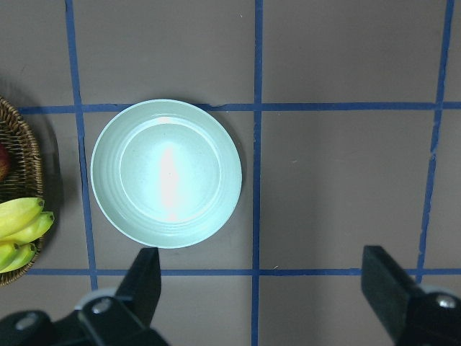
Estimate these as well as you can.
Q1. Would a 5 inches slot accommodate the plate widthwise?
A1. Nope

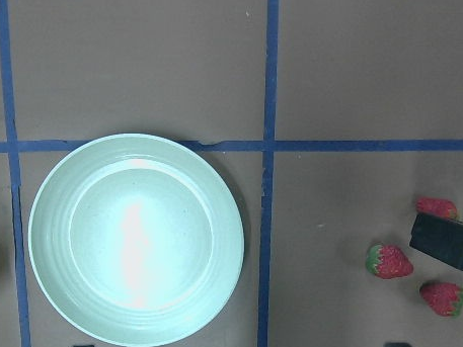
Q2. Would a 2 inches slot accommodate the strawberry at (386, 261) widthwise?
A2. Yep

